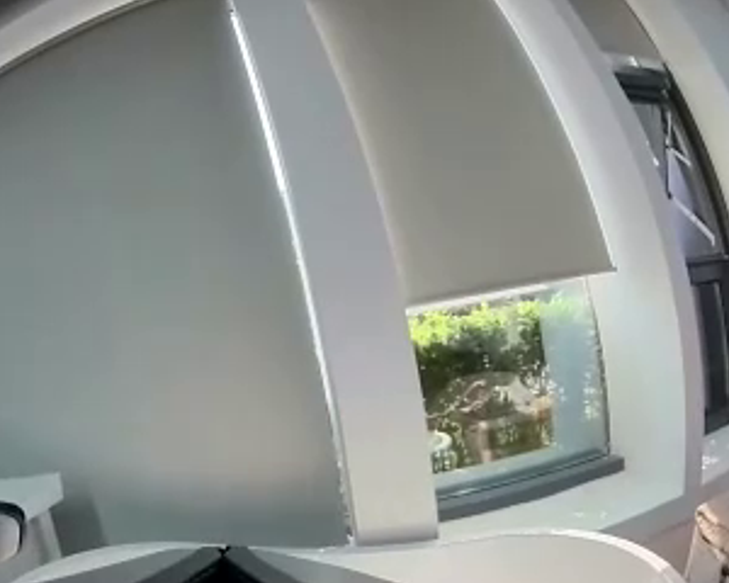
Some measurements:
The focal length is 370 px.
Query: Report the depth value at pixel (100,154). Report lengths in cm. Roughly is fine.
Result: 104 cm
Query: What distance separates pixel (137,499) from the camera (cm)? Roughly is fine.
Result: 84 cm
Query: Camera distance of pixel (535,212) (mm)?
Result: 1194 mm
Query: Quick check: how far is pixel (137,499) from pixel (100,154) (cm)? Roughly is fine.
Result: 118 cm
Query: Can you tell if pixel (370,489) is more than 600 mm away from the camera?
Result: Yes
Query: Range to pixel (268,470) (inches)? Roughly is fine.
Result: 37 in
